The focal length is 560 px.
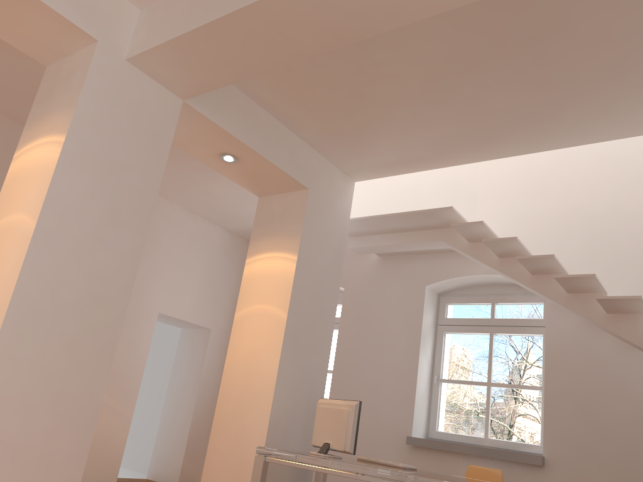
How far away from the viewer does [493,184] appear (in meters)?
6.21

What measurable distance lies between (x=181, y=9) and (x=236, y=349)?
9.33 feet

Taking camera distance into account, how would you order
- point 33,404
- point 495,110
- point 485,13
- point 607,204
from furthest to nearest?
1. point 607,204
2. point 495,110
3. point 485,13
4. point 33,404

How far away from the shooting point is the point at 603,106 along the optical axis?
398 centimetres

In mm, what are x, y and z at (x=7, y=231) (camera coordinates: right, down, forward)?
(-1847, -54, 3272)

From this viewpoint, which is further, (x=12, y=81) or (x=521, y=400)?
(x=521, y=400)

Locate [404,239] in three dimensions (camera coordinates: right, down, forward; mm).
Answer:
(867, -16, 5846)

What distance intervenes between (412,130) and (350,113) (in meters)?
0.55

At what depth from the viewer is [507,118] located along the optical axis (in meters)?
4.31

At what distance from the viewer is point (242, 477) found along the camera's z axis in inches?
175

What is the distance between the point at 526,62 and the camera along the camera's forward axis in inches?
144

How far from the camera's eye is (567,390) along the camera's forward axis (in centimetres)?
505

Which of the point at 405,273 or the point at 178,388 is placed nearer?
the point at 405,273

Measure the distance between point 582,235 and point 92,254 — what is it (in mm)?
4466

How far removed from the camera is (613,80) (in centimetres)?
370

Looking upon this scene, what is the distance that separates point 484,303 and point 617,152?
6.67 ft

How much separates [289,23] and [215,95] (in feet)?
4.44

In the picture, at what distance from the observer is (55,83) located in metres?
3.65

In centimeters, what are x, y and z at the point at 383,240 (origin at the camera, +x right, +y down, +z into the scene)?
(67, 0, 599)

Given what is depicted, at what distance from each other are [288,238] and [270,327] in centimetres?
82

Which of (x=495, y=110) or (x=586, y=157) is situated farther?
(x=586, y=157)

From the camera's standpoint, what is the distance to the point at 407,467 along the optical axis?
4.11 metres

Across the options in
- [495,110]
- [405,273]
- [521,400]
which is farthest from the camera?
[521,400]
